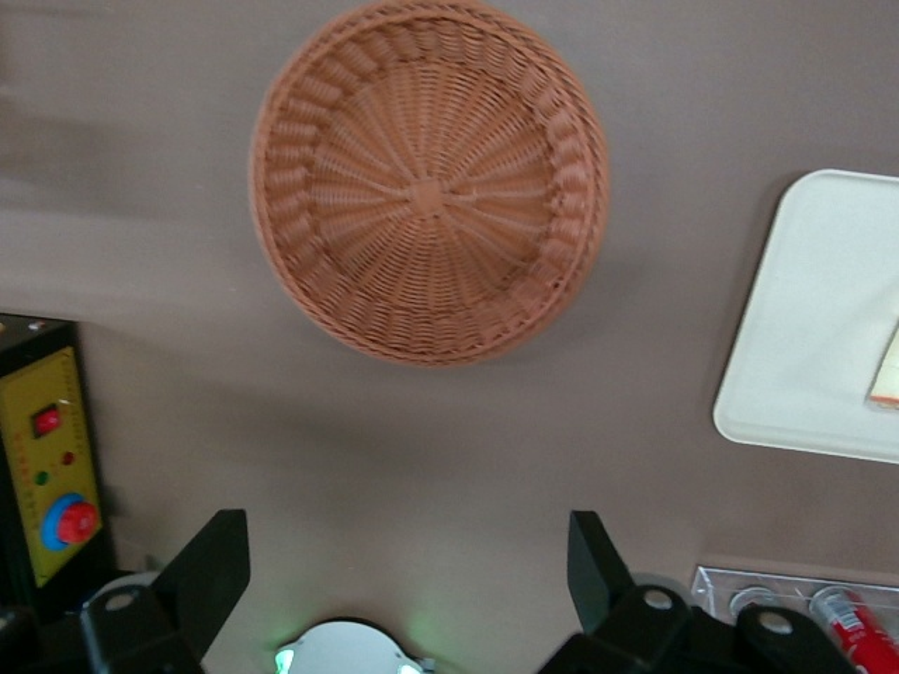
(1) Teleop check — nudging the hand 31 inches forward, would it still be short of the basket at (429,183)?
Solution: No.
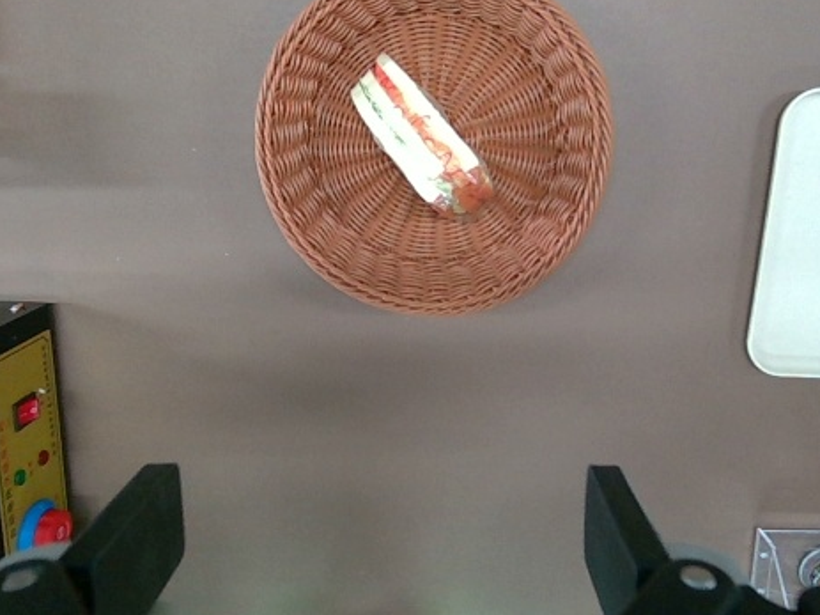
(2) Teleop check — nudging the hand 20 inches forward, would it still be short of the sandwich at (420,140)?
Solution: No.
